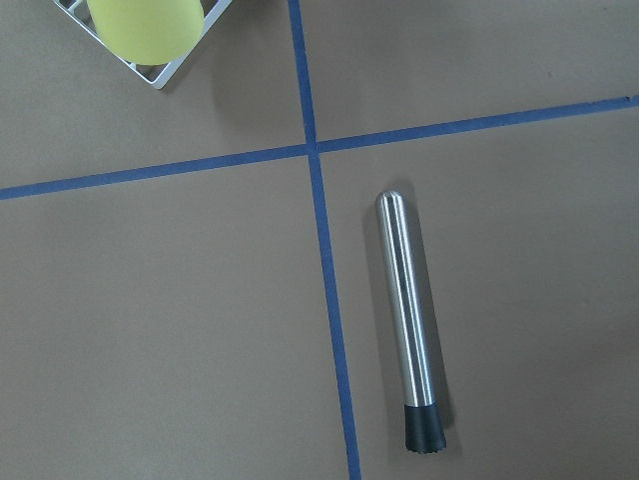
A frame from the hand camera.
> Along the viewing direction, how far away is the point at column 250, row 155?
Approx. 40.4 cm
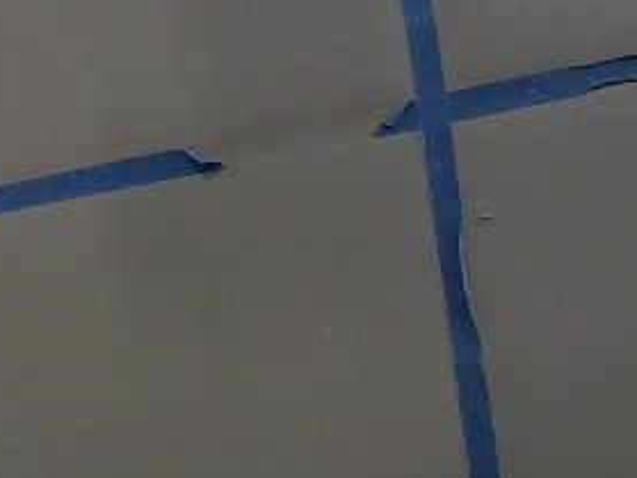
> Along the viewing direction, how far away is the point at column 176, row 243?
Approx. 36.4 cm
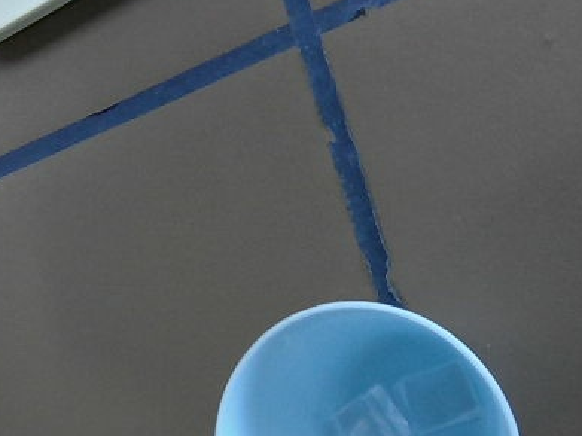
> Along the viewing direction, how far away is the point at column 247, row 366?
Approx. 18.3 cm
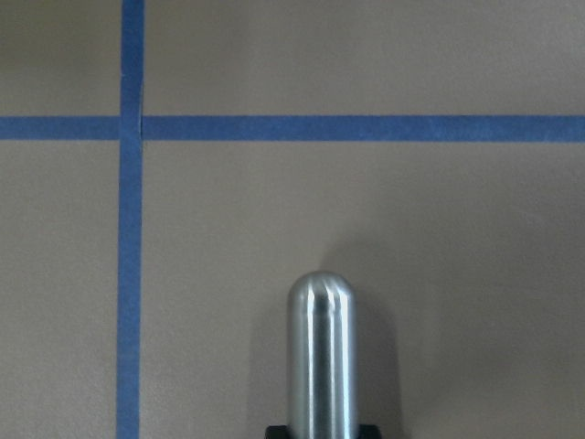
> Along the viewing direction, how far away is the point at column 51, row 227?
Approx. 17.8 cm
